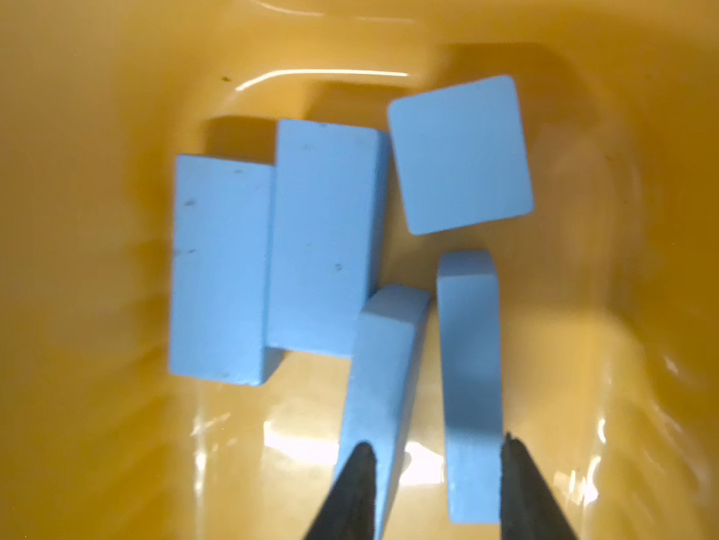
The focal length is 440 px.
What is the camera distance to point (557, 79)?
11.2 cm

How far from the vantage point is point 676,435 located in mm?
105

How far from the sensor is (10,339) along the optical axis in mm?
111

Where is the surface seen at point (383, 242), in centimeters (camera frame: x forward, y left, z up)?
(13.4, -0.8, 0.8)

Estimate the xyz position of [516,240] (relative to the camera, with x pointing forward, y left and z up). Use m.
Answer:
(0.125, -0.047, 0.008)

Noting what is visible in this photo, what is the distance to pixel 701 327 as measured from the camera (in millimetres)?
94

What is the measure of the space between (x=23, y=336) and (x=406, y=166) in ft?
0.298

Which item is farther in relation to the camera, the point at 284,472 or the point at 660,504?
the point at 284,472

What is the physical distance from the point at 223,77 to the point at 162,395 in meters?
0.092

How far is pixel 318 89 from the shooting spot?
132 millimetres

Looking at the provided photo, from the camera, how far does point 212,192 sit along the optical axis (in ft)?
0.424

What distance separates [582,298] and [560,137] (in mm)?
45

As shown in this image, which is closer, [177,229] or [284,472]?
[177,229]

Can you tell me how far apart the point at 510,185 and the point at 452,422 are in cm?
5.6

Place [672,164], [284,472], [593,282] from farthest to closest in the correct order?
[284,472]
[593,282]
[672,164]

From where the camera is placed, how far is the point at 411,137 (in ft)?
0.320

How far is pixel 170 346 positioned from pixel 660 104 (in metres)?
0.146

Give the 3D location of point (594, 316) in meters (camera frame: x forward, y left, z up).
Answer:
(0.124, -0.071, -0.013)

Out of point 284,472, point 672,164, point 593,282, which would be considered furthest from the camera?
point 284,472

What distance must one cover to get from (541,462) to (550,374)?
1.09 inches

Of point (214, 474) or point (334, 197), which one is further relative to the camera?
point (214, 474)

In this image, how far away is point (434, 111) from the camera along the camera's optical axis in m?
0.095

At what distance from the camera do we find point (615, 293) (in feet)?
0.396
